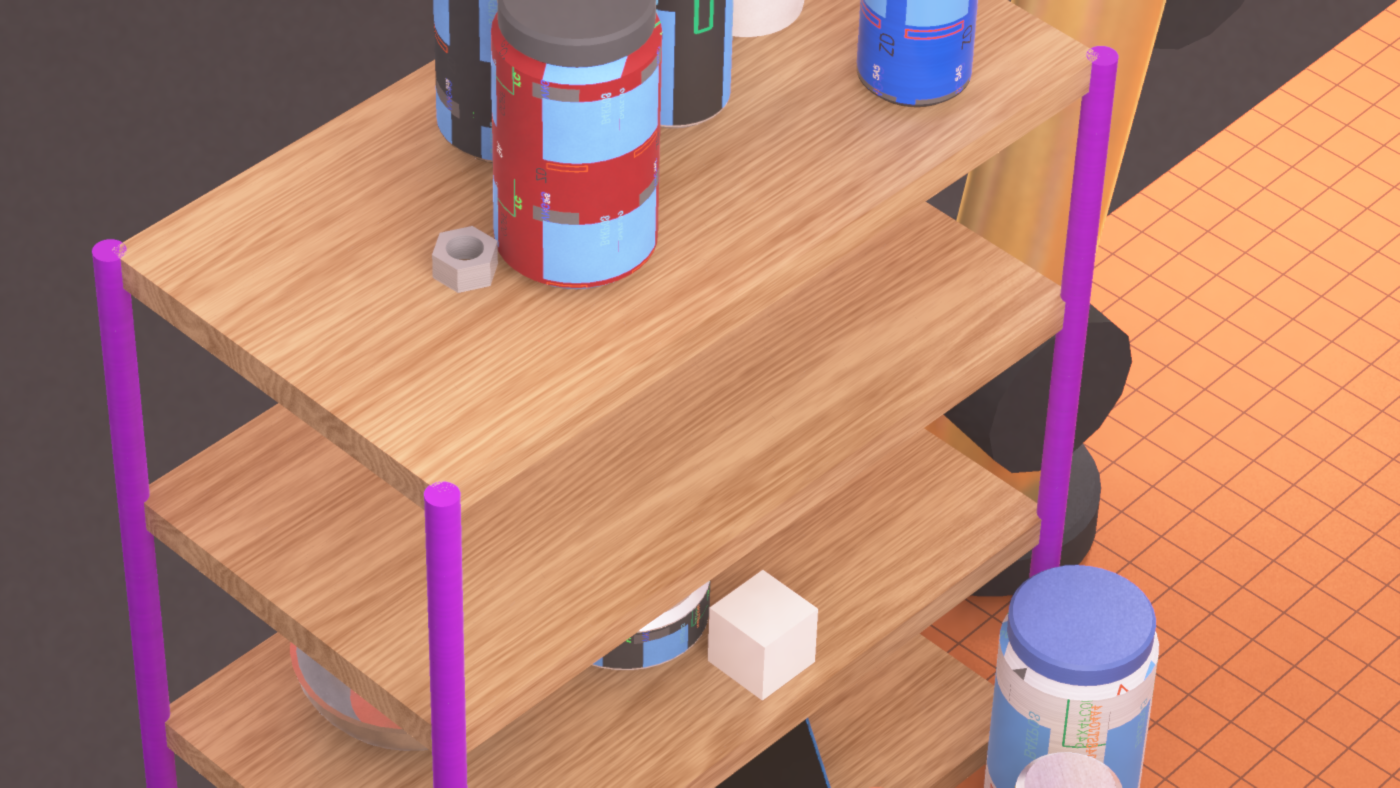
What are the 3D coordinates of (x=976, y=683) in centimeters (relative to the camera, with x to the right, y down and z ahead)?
(15.0, 15.7, 223.8)

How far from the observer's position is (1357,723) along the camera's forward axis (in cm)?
224.7

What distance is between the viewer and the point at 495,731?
1.825 m

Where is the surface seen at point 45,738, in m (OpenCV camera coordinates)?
(-0.490, 0.258, 3.098)

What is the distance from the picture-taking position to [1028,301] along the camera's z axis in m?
2.019

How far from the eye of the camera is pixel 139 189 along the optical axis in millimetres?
3567

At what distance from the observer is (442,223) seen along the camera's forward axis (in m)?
1.823

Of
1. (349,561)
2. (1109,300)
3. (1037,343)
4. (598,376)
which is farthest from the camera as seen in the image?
(1109,300)

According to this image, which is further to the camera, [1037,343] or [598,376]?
[1037,343]

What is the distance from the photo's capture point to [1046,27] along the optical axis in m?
1.937

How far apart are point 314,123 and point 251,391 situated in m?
0.349

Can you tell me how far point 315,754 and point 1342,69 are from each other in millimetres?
982

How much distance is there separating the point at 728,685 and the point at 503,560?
0.636 ft

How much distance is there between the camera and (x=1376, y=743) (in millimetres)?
2236

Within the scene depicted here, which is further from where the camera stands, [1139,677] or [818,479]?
[1139,677]

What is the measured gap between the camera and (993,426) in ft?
7.245

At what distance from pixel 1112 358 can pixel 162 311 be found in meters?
0.637
